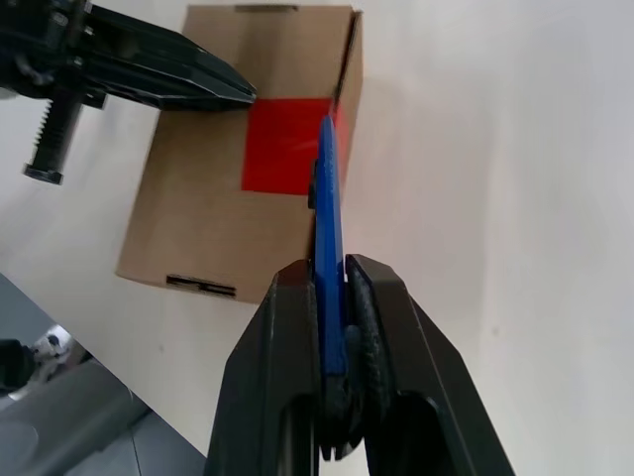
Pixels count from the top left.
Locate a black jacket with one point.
no black jacket in this image
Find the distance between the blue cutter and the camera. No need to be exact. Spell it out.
nine centimetres
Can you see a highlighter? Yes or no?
no
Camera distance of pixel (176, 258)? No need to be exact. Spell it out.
seventeen centimetres
